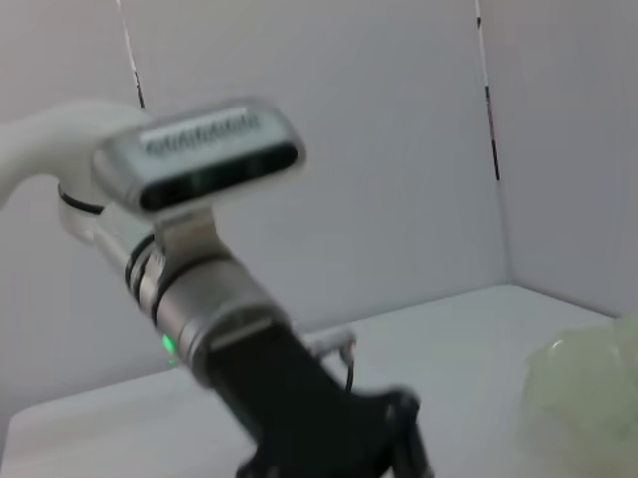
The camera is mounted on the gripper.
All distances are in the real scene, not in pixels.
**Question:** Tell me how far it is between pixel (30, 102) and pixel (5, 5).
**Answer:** Just about 3.5 in.

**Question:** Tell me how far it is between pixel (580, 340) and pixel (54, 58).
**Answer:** Just about 21.5 in.

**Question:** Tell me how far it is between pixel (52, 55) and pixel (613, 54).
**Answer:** Just about 20.5 in.

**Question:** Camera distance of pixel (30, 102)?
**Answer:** I'd estimate 30.8 in.

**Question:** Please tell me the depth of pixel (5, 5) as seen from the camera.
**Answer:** 30.0 in, roughly.

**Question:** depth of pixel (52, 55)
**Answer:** Somewhere near 30.7 in.

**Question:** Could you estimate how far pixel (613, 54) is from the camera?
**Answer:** The depth is 27.9 in.

